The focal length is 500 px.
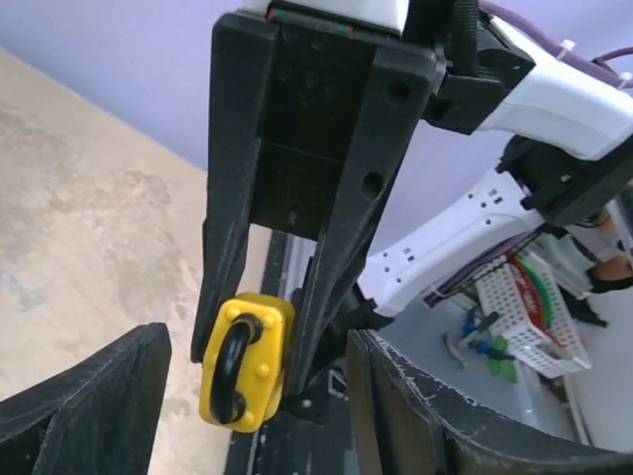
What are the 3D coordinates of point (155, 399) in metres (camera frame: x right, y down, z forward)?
(-0.043, 0.043, 0.128)

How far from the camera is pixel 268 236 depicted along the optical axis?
2.607 feet

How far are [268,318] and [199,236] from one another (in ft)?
1.792

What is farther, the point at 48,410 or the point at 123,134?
the point at 123,134

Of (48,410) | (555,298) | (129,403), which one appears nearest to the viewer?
(48,410)

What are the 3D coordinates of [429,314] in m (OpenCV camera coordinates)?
(0.203, 0.140, 0.920)

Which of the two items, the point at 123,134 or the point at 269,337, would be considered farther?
the point at 123,134

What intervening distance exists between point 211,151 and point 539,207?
40.1 cm

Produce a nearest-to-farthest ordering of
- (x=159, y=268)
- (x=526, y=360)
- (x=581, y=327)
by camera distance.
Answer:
(x=159, y=268), (x=526, y=360), (x=581, y=327)

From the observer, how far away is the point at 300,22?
0.573 feet

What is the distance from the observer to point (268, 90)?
18.4 centimetres

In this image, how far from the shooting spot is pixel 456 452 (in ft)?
0.211

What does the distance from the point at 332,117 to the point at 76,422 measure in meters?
0.148

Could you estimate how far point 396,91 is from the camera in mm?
174

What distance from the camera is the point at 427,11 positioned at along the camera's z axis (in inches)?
9.60

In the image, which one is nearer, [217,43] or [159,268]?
[217,43]

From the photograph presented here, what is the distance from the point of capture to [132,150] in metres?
0.721

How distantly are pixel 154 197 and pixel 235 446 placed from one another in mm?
354

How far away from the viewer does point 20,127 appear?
2.019 ft

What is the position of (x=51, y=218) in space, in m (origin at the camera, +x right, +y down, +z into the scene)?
(-0.307, -0.022, 0.560)

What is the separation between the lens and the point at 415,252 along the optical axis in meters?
0.556

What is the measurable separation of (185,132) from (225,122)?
663mm
